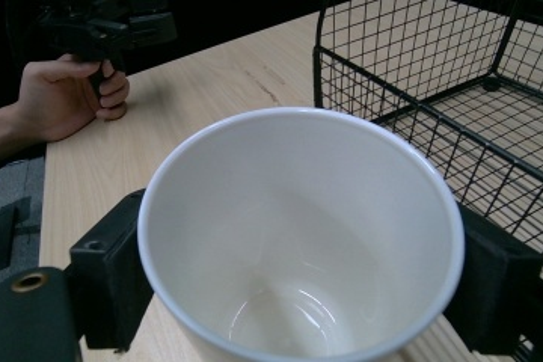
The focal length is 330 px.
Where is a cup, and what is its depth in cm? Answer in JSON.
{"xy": [303, 242], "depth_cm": 11.2}
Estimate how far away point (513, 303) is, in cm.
6.2
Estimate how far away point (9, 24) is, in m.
0.329
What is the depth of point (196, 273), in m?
0.090
